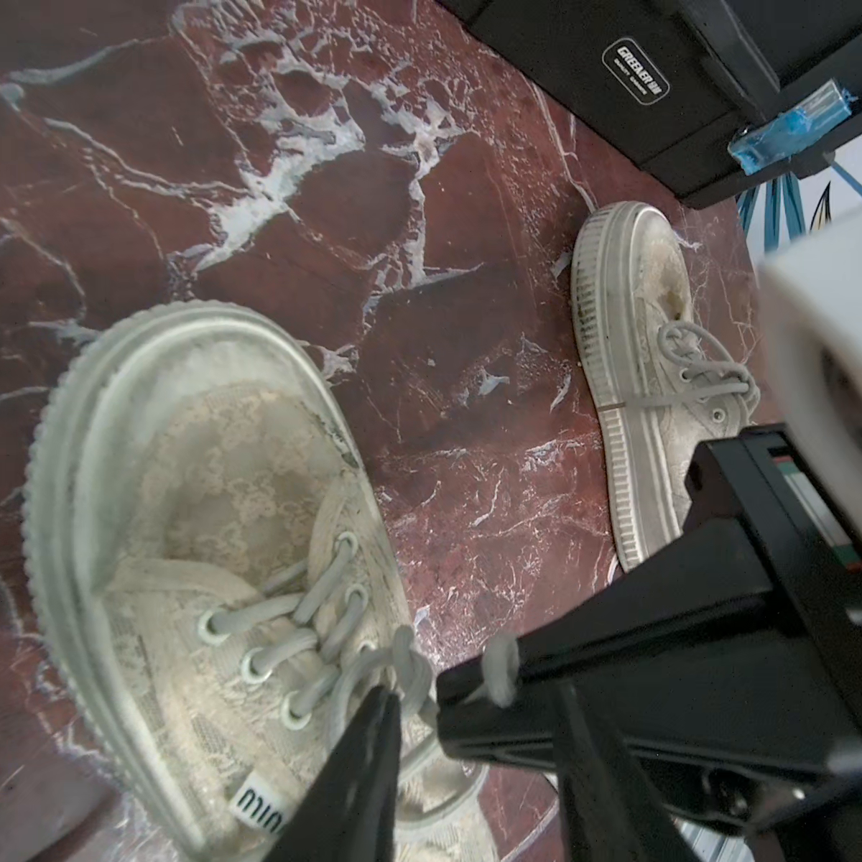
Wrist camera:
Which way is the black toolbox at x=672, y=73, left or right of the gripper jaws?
right
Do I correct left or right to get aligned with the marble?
left
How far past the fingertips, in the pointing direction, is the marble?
12.0 cm
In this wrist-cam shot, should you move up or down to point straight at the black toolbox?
up
